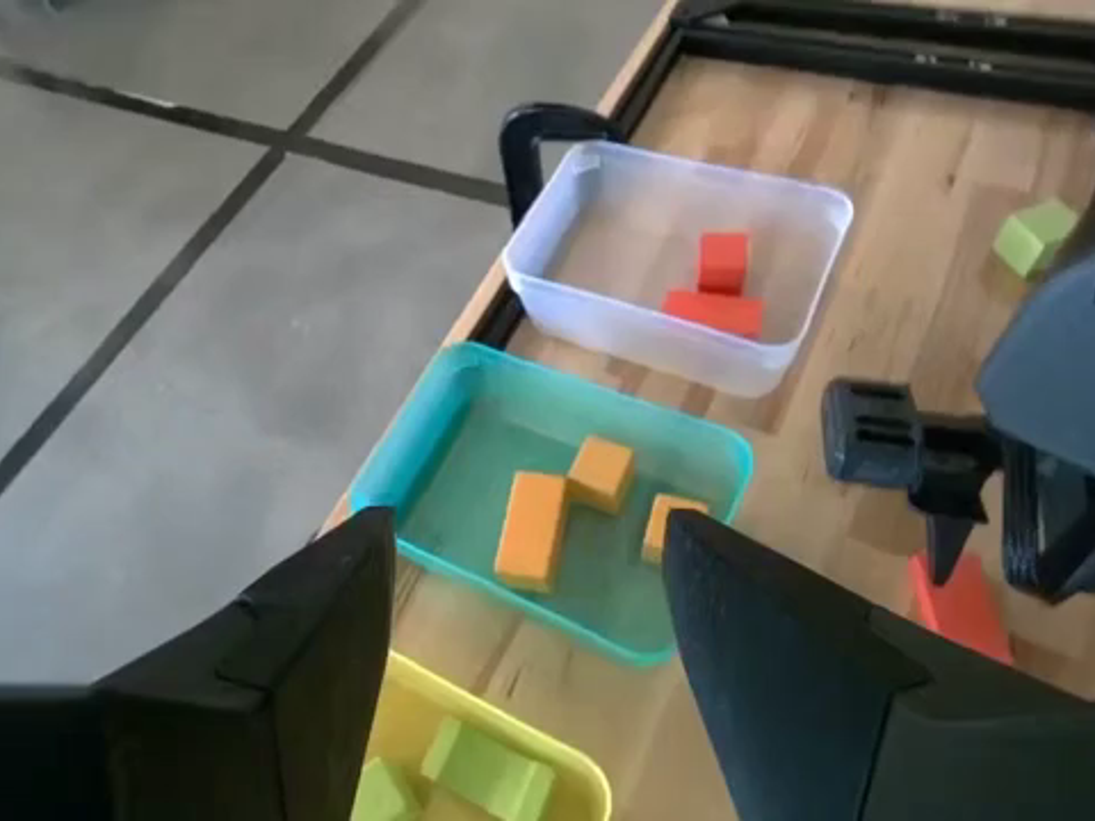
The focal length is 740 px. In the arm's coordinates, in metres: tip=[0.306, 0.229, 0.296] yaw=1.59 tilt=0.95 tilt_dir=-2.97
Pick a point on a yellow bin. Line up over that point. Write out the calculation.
Yellow bin: at (391, 740)
Spot straight below the gripper: (631, 793)
Gap right in the picture: about -0.122 m
Gap up in the picture: about 0.028 m
Picture right, in the arm's axes = (cos(yaw), sin(yaw)) = (cos(1.59), sin(1.59)) = (-0.019, 1.000)
Picture up, in the arm's axes = (-sin(yaw), cos(yaw)) = (-1.000, -0.019)
Move = gap right * picture right + gap up * picture up = -0.122 * (-0.019, 1.000) + 0.028 * (-1.000, -0.019) = (-0.026, -0.123) m
Target = tip + move = (0.306, 0.229) + (-0.026, -0.123) = (0.280, 0.106) m
Length of the move = sqrt((-0.026)^2 + (-0.123)^2) = 0.126 m
Lined up to begin with (within 0.02 m)? 0.126 >= 0.02, so no
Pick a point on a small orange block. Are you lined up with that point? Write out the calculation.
Small orange block: at (528, 555)
Spot straight below the gripper: (631, 793)
Gap right in the picture: about -0.041 m
Gap up in the picture: about 0.114 m
Picture right, in the arm's axes = (cos(yaw), sin(yaw)) = (cos(1.59), sin(1.59)) = (-0.019, 1.000)
Picture up, in the arm's axes = (-sin(yaw), cos(yaw)) = (-1.000, -0.019)
Move = gap right * picture right + gap up * picture up = -0.041 * (-0.019, 1.000) + 0.114 * (-1.000, -0.019) = (-0.113, -0.043) m
Target = tip + move = (0.306, 0.229) + (-0.113, -0.043) = (0.193, 0.186) m
Length of the move = sqrt((-0.113)^2 + (-0.043)^2) = 0.121 m
Lined up (within 0.02 m)? 0.121 >= 0.02, so no
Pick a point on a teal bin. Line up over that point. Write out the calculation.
Teal bin: at (498, 418)
Spot straight below the gripper: (631, 793)
Gap right in the picture: about -0.059 m
Gap up in the picture: about 0.219 m
Picture right, in the arm's axes = (cos(yaw), sin(yaw)) = (cos(1.59), sin(1.59)) = (-0.019, 1.000)
Picture up, in the arm's axes = (-sin(yaw), cos(yaw)) = (-1.000, -0.019)
Move = gap right * picture right + gap up * picture up = -0.059 * (-0.019, 1.000) + 0.219 * (-1.000, -0.019) = (-0.218, -0.063) m
Target = tip + move = (0.306, 0.229) + (-0.218, -0.063) = (0.088, 0.166) m
Length of the move = sqrt((-0.218)^2 + (-0.063)^2) = 0.227 m
Lined up to begin with (within 0.02 m)? 0.227 >= 0.02, so no
